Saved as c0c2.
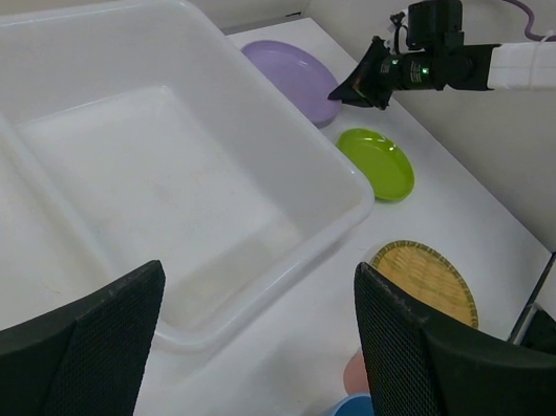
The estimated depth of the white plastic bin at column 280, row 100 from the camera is 52.0 cm.
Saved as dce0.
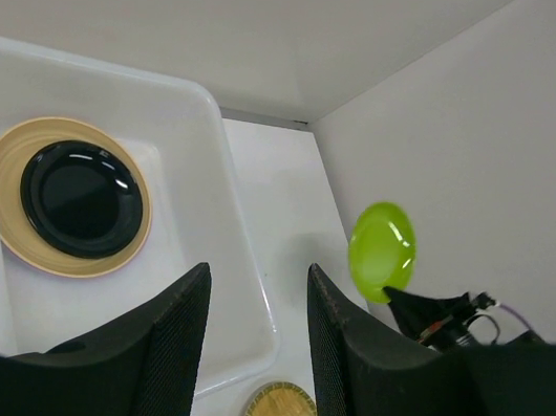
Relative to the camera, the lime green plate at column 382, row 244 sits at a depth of 64.2 cm.
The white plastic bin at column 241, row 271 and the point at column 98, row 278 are 18.0 cm apart.
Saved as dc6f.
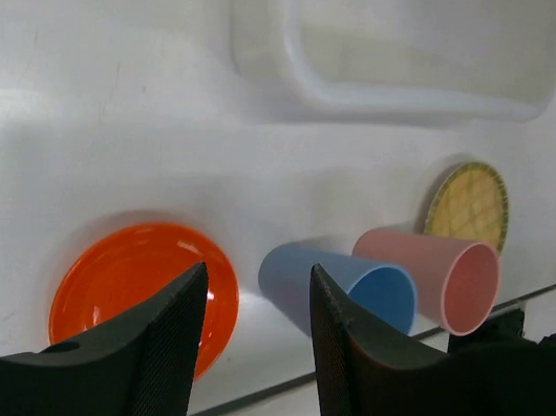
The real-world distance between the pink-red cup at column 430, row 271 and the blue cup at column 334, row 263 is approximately 9.7 cm.
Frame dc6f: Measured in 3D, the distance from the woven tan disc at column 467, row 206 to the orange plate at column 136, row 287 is 42.9 cm.
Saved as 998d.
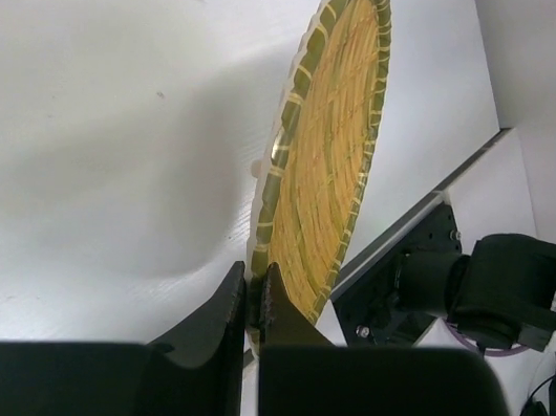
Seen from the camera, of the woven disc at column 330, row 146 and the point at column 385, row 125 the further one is the point at column 385, row 125.
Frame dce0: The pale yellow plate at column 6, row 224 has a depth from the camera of 42.4 cm.
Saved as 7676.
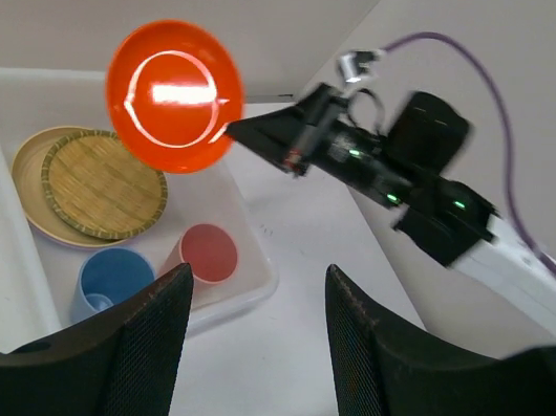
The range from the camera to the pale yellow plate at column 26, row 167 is 55.4 cm.
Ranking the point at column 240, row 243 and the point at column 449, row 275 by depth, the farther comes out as the point at column 449, row 275.
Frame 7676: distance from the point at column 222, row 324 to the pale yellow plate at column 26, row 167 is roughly 36.3 cm
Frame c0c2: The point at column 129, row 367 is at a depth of 11.6 cm.
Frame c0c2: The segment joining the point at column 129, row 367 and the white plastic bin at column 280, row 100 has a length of 44.5 cm.
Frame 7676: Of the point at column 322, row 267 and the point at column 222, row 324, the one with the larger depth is the point at column 322, row 267.
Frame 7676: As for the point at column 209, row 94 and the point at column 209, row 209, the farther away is the point at column 209, row 209.
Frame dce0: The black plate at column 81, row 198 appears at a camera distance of 49.2 cm.
